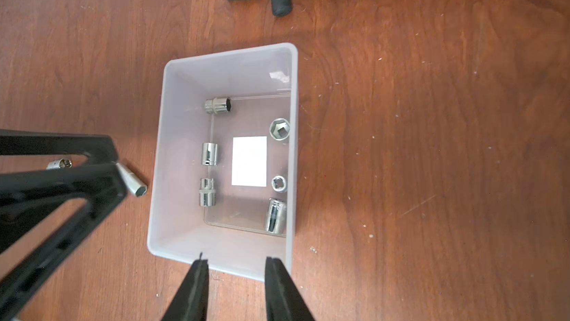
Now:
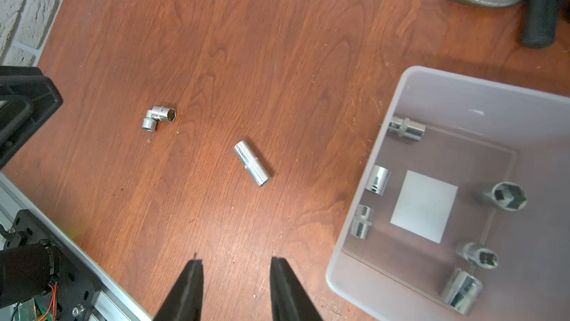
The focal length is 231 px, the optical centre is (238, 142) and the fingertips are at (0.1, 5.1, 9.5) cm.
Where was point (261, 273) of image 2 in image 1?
[158, 272]
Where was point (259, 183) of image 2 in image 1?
[135, 192]
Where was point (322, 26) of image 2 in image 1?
[157, 49]
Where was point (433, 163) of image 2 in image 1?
[248, 125]
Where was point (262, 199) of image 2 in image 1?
[146, 207]
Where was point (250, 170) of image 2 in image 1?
[126, 183]
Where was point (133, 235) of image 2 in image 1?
[58, 285]
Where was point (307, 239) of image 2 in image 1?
[182, 227]
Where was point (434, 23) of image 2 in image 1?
[225, 20]
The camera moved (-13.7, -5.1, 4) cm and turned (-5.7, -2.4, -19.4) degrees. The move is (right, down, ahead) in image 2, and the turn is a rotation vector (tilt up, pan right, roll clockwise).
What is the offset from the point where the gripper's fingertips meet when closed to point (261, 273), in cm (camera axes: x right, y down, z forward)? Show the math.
Match in image 1: (158, 272)
Lens distortion: small
With the camera's turn undone = (158, 272) rotated by (5.7, 2.4, 19.4) degrees = (139, 212)
Shift in x = 139 − 261 = -122 px
Pixels from centre = 139 − 238 = -99 px
Depth = (focal length × move right − pixels from centre × move ahead) / shift = (231 × (-13.7) − (-99) × 4) / (-122) = (-3164.7 − (-396)) / (-122) = -2768.7 / (-122) = 22.7 cm
Right of the camera ≈ 2.2 cm
Down from the camera ≈ 12.0 cm
Offset = (right, down, depth) − fingertips = (2.2, 12.0, 22.7) − (0.1, 5.1, 9.5) = (2.1, 6.9, 13.2) cm
Between the fingers? no
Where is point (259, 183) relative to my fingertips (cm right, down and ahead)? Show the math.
Match in image 1: (135, 192)
Lens distortion: small
With the camera's turn undone = (135, 192) rotated by (5.7, 2.4, 19.4) degrees = (140, 134)
Shift in x = 140 − 259 = -119 px
Pixels from centre = 140 − 238 = -98 px
Depth = (focal length × move right − pixels from centre × move ahead) / shift = (231 × (-13.7) − (-98) × 4) / (-119) = (-3164.7 − (-392)) / (-119) = -2772.7 / (-119) = 23.3 cm
Right of the camera ≈ 2.1 cm
Down from the camera ≈ 3.9 cm
Offset = (right, down, depth) − fingertips = (2.1, 3.9, 23.3) − (0.1, 5.1, 9.5) = (2.0, -1.2, 13.8) cm
Between the fingers? no
